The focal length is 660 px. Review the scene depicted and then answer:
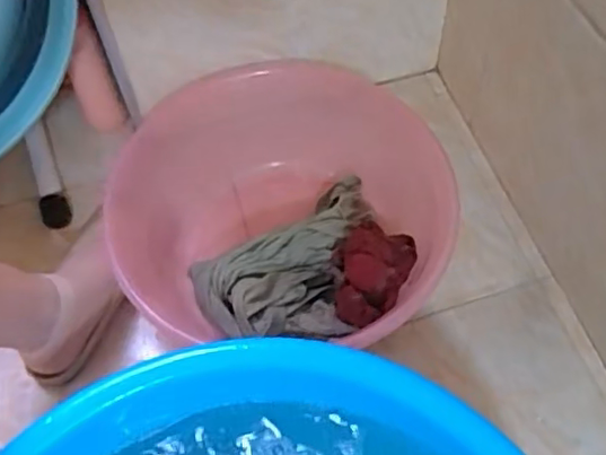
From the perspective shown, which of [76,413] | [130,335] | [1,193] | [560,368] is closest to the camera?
[76,413]

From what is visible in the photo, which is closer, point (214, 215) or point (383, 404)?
point (383, 404)

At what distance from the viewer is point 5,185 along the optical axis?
0.811m

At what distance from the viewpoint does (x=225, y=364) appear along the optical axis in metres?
0.528

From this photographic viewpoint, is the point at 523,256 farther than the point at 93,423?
Yes

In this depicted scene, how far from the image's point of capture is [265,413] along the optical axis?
552 millimetres

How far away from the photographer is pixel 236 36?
752 millimetres

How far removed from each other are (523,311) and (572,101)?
0.783 feet

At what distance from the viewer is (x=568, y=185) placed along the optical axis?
2.173 ft

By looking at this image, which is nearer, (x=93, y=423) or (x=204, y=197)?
(x=93, y=423)

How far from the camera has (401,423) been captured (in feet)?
1.708

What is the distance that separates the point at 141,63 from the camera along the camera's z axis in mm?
756

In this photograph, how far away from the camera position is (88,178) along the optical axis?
83.6cm

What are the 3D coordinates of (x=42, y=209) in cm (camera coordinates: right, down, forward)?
(-30.7, -2.1, 80.1)

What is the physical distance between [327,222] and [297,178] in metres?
0.109

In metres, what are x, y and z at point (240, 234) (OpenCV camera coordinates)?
(-0.074, 0.008, 0.793)

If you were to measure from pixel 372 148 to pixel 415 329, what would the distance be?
0.224 metres

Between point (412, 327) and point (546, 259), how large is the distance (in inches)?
6.76

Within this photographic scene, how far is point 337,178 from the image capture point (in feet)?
2.625

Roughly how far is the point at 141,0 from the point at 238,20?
0.104m

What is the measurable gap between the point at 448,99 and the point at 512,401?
41.7 cm

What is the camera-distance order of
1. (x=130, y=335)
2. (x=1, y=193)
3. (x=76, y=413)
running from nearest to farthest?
(x=76, y=413), (x=130, y=335), (x=1, y=193)

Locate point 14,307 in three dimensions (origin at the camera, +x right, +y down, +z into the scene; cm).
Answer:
(-25.3, 7.0, 59.8)
